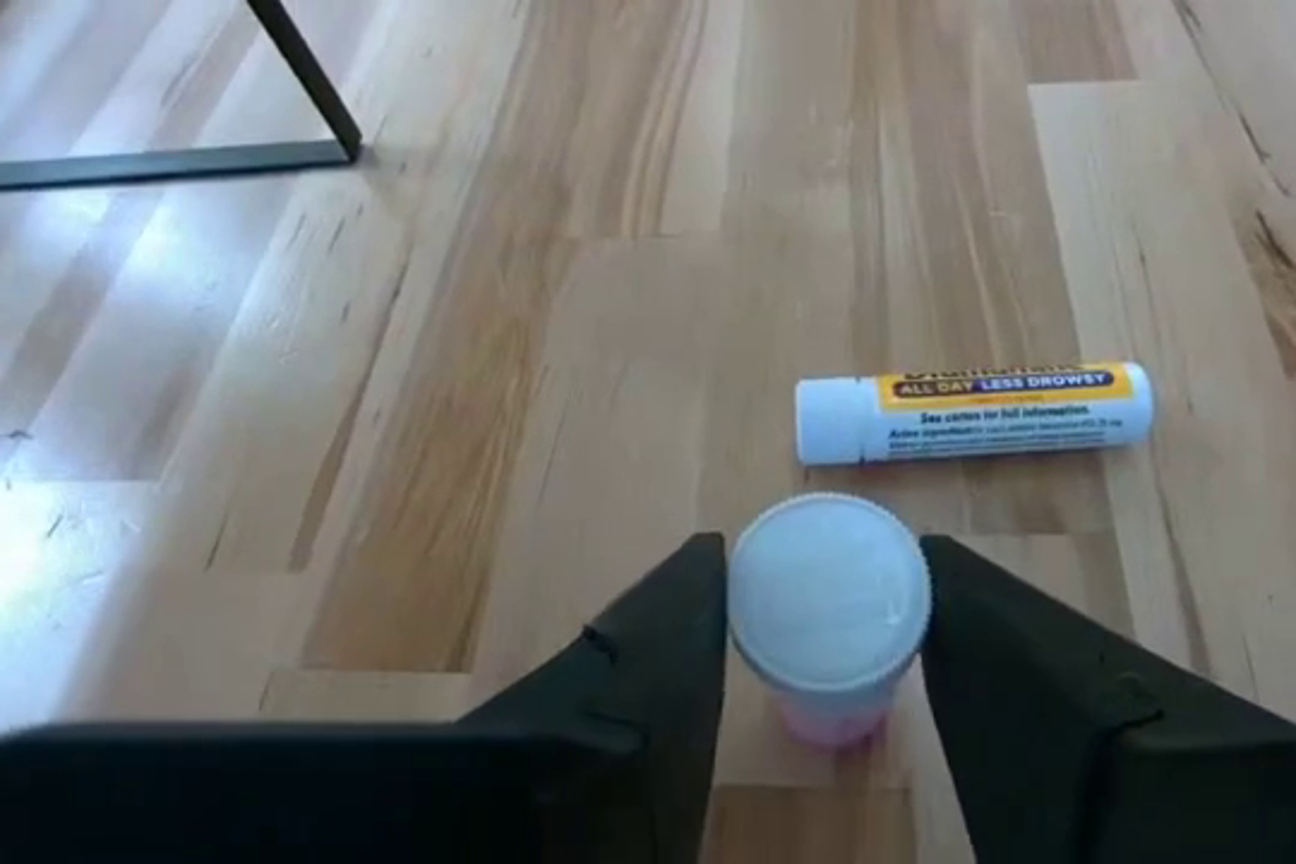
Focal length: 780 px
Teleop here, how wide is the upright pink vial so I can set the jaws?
25 mm.

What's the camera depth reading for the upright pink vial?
94 mm.

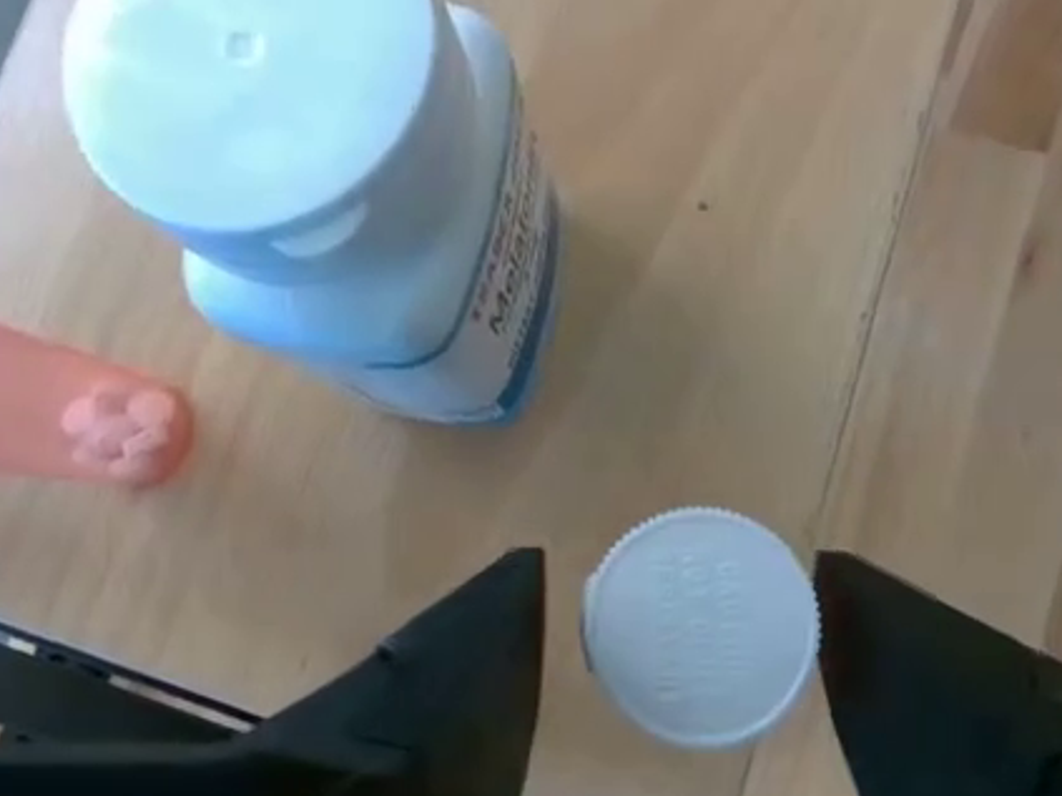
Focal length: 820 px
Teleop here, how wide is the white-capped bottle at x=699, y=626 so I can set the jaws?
26 mm.

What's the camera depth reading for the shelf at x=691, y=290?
158 mm.

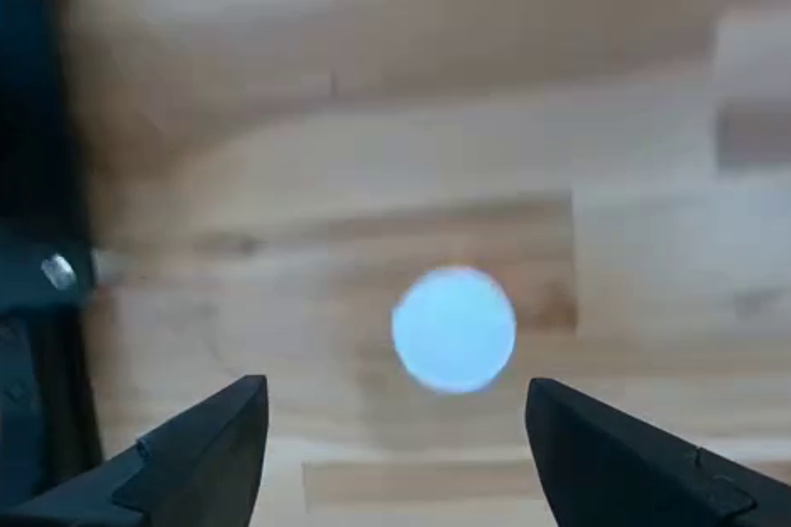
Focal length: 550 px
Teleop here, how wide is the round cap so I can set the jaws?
27 mm.

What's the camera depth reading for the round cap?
120 mm.

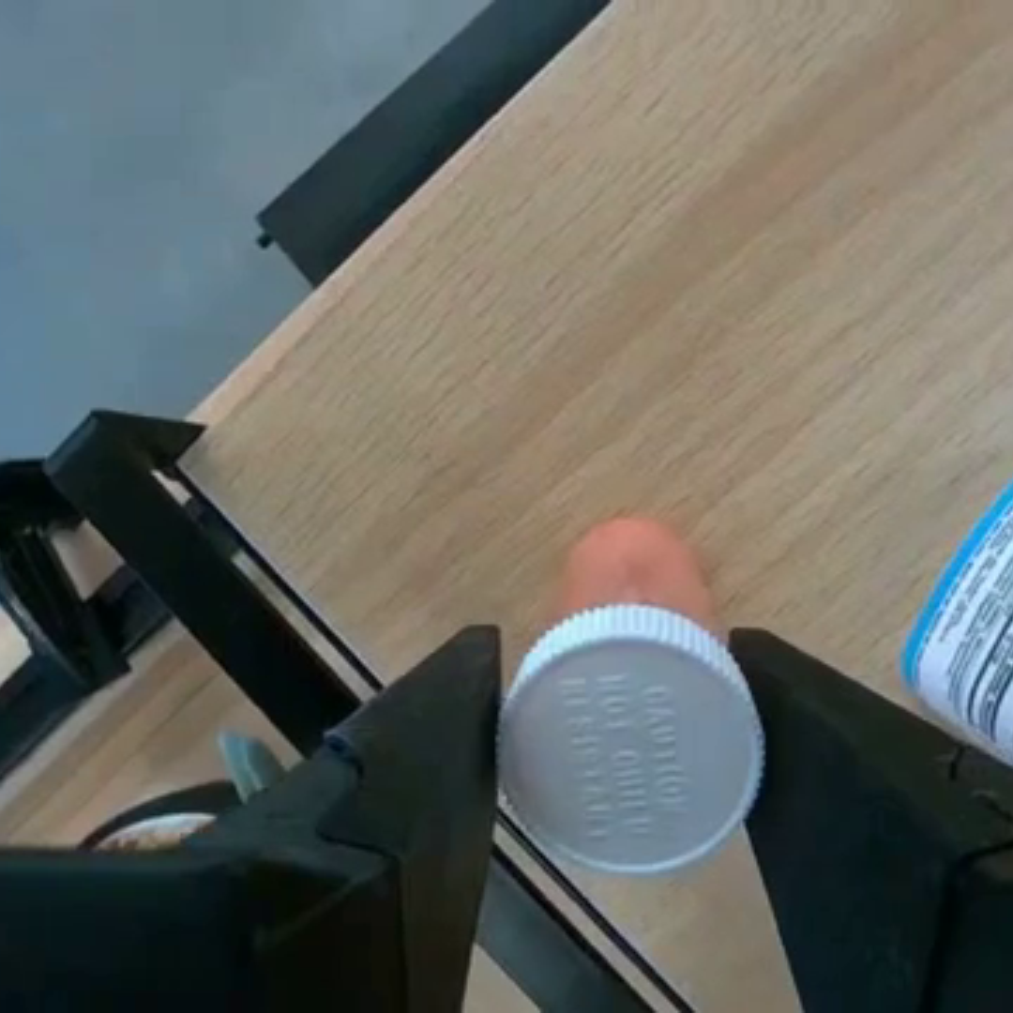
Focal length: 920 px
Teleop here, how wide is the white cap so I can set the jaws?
25 mm.

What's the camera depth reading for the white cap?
88 mm.

